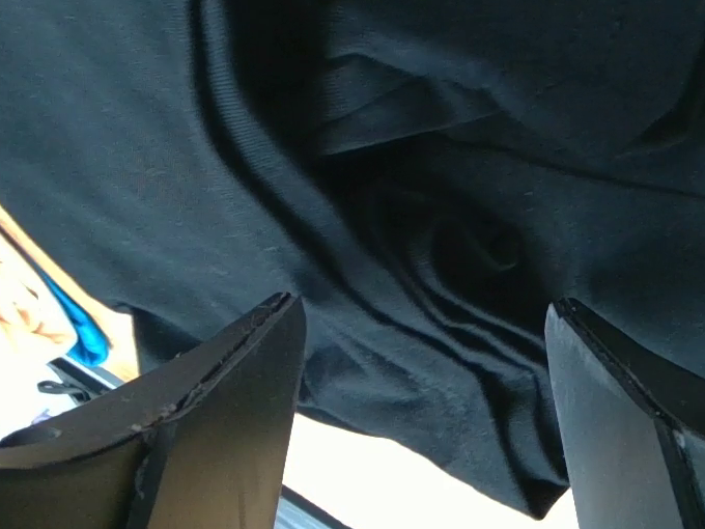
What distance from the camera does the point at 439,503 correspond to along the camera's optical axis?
13.27 inches

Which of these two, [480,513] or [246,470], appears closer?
[246,470]

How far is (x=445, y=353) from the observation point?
17.2cm

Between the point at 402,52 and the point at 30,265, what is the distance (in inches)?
16.90

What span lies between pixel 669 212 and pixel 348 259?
74mm

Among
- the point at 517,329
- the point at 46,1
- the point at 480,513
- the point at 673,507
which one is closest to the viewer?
the point at 673,507

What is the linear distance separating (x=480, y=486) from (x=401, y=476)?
0.471ft

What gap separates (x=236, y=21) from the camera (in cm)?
13.4

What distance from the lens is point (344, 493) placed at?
0.43m

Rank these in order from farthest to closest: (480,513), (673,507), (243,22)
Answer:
1. (480,513)
2. (243,22)
3. (673,507)

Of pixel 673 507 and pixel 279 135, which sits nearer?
pixel 673 507

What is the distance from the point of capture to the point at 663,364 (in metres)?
0.10

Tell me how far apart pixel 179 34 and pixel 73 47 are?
0.06m

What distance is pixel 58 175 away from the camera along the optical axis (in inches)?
9.96

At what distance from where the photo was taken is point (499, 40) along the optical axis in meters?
0.11

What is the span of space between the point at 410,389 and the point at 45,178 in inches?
6.35

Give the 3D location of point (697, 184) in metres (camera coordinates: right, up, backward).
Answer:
(0.060, 0.014, -0.110)

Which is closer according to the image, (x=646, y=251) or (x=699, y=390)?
(x=699, y=390)

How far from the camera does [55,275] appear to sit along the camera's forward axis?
476mm

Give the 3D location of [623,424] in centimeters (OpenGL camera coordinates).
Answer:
(3.6, -2.1, -8.7)

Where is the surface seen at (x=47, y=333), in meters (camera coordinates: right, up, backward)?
(-0.213, -0.048, -0.499)

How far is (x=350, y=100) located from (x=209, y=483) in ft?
0.26

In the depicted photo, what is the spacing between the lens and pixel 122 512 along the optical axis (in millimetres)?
69
